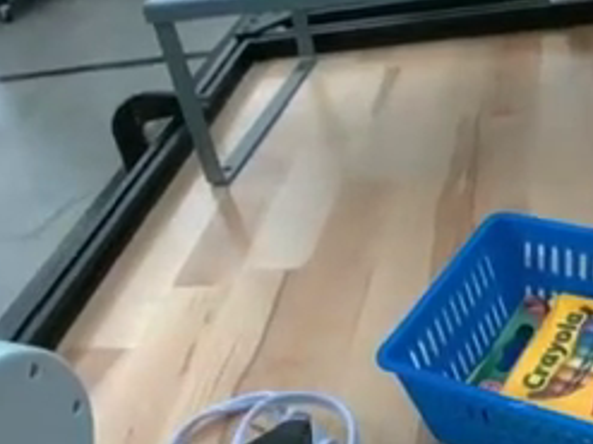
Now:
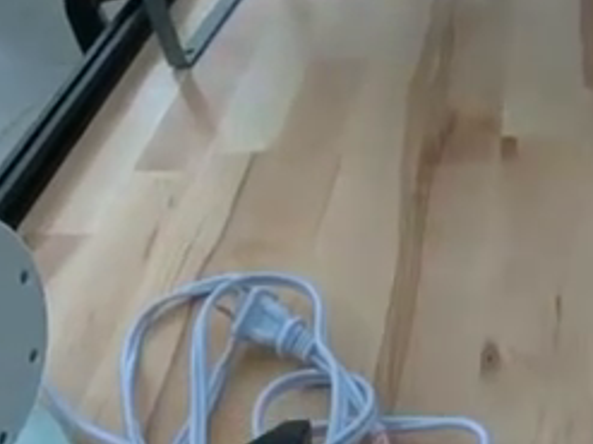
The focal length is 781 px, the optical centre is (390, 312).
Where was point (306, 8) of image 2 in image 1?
[338, 128]
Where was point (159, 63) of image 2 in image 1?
[198, 180]
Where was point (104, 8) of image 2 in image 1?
[148, 128]
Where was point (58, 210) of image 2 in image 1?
[100, 324]
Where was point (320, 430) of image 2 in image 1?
out of view
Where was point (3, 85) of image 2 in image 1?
[42, 183]
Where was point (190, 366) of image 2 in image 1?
out of view
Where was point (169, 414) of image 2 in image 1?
out of view
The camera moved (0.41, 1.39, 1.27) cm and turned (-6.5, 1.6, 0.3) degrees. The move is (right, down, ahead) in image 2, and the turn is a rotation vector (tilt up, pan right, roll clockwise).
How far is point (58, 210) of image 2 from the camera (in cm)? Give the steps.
In image 1: (100, 324)
Lens distortion: small
Corrected for the turn = (100, 324) rotated by (6.5, -1.6, -0.3) degrees = (73, 236)
Disparity in y = 236 - 210 = 26 px
Pixels from centre = 236 - 312 = -76 px
Depth = (focal length × move down - pixels from centre × move ahead) / disparity = (781 × 1.39 - (-76) × 1.27) / 26 = (1085.59 - (-96.52)) / 26 = 1182.11 / 26 = 45.5 cm
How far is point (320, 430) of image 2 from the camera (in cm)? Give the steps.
In image 1: out of view, so can't triangulate
Estimated depth ≈ 30.7 cm
